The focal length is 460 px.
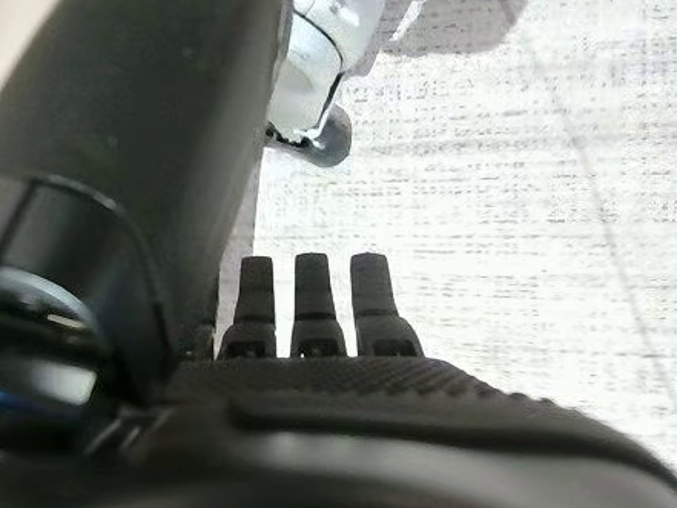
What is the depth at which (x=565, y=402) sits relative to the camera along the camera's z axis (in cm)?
56.3

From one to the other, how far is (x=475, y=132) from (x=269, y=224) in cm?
25.1

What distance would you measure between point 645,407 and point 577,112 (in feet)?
1.03

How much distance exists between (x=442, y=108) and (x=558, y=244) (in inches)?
7.53

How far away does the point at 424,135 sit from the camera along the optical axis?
55.5 cm

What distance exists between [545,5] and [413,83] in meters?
0.15

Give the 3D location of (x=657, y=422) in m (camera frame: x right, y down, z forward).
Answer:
(0.323, 0.174, 0.560)

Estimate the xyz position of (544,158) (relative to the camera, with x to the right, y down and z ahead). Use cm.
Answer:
(21.3, -10.3, 55.1)

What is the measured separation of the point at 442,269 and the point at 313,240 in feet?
0.49

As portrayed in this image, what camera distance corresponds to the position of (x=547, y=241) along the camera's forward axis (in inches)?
21.88

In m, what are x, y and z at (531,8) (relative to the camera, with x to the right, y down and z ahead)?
(0.200, -0.262, 0.541)

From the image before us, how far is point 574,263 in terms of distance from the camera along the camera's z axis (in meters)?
0.56

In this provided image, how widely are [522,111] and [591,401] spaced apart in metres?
0.32

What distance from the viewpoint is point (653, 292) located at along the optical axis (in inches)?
21.79

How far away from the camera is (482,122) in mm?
551

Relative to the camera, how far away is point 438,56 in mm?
548

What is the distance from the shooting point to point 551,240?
556mm

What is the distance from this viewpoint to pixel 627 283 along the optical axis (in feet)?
1.82
